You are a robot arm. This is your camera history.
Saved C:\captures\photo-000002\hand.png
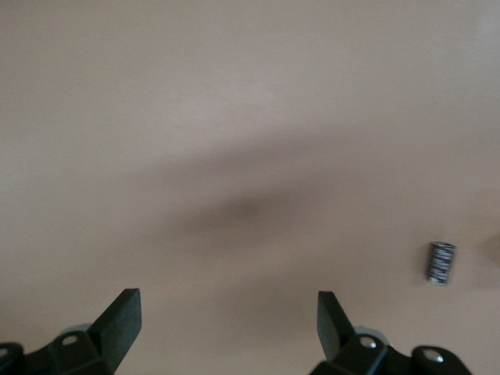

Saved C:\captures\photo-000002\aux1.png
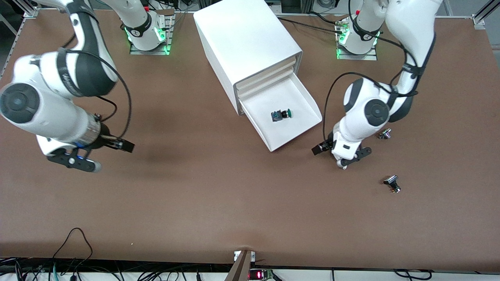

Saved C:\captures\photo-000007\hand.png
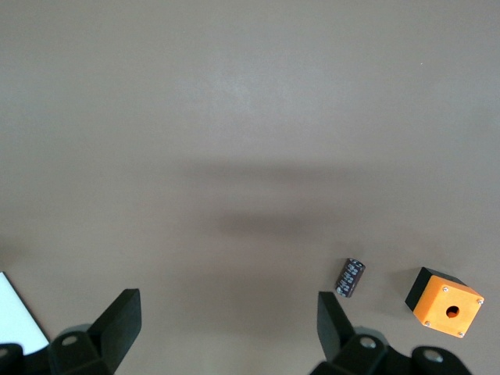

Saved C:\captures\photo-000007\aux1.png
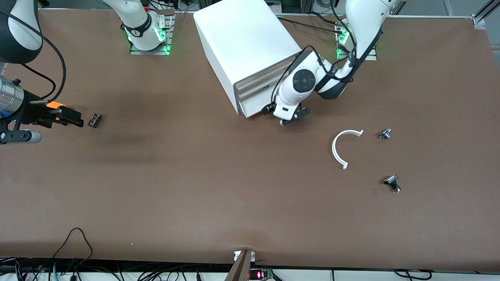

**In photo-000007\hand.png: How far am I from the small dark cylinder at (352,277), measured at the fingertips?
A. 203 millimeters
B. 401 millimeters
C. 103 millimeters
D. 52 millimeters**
B

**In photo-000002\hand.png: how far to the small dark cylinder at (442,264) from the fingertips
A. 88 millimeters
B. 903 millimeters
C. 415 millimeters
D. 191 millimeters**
C

